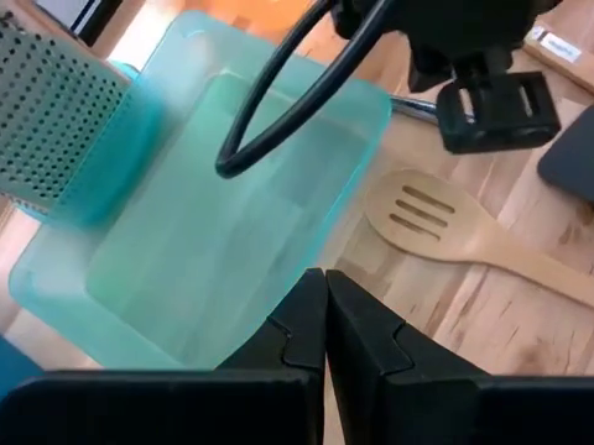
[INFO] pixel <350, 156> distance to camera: 333 mm
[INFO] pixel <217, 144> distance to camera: 355 mm
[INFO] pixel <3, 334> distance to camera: 349 mm
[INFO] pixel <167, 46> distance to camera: 314 mm
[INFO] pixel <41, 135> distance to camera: 269 mm
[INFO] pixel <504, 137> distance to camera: 197 mm
